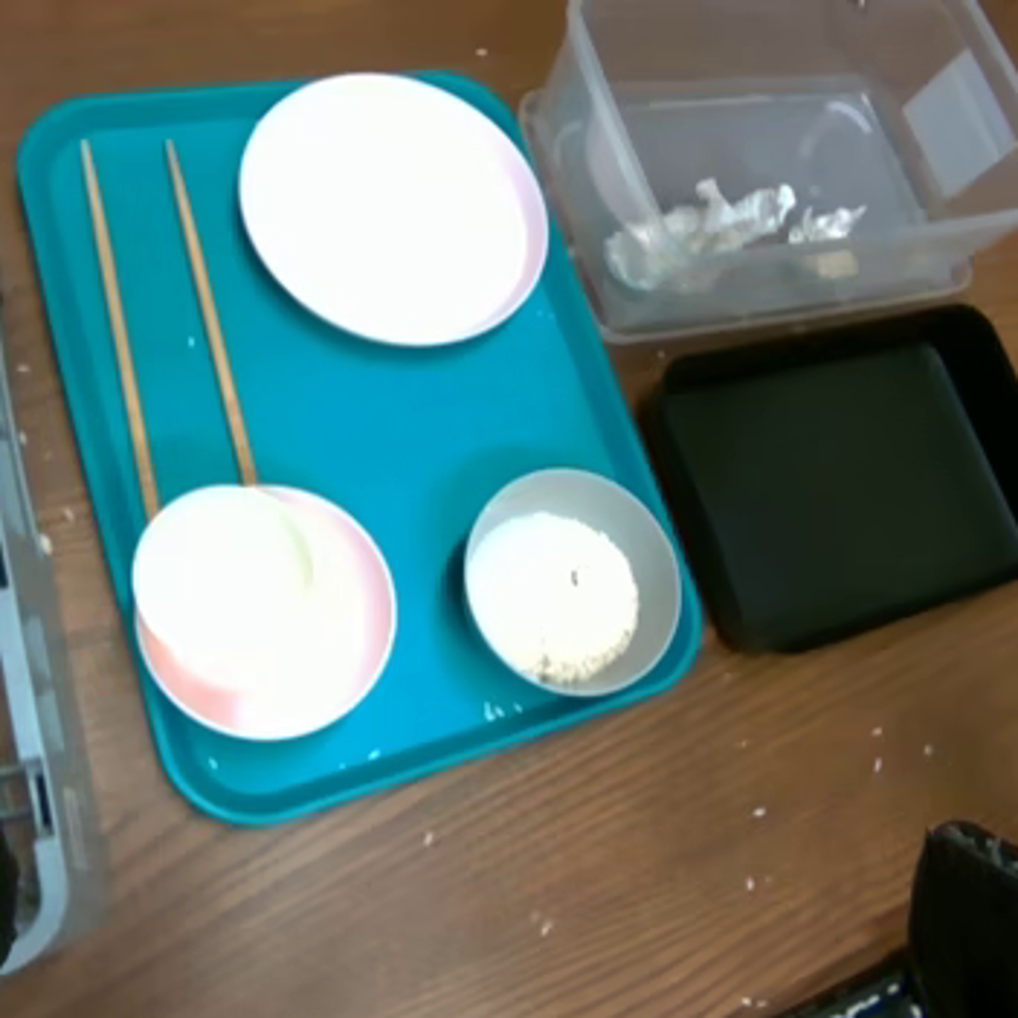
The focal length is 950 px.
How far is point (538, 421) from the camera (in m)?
0.565
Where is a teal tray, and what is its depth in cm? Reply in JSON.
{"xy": [395, 430], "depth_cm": 53.7}
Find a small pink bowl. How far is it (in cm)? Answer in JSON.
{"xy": [326, 680], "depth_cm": 44.2}
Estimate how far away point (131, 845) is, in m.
0.441
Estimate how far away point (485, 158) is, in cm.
59.7
